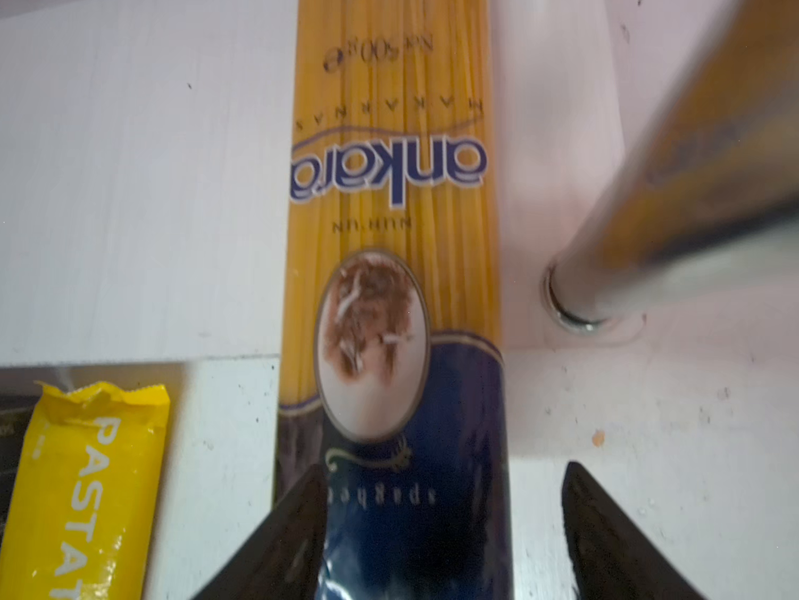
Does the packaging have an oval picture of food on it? Yes, it does.
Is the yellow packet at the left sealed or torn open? The yellow packet looks sealed, with a crimped end.
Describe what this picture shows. An upside-down pack of Ankara spaghetti lies on a white surface beside a yellow packet, with a blurry cylindrical object at the right and dark gripper fingers at the bottom.
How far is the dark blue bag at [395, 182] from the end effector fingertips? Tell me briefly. Around 9.0 cm to the dark blue bag at [395, 182].
